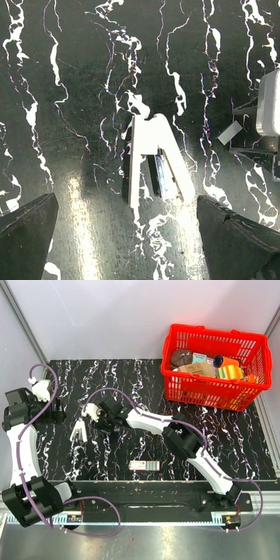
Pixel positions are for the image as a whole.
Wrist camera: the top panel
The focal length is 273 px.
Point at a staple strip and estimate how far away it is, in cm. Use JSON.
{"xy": [230, 133], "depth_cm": 33.2}
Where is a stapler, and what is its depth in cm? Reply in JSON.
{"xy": [145, 137], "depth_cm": 30.1}
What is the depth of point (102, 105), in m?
0.324
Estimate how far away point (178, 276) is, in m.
0.338
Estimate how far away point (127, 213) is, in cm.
33.1
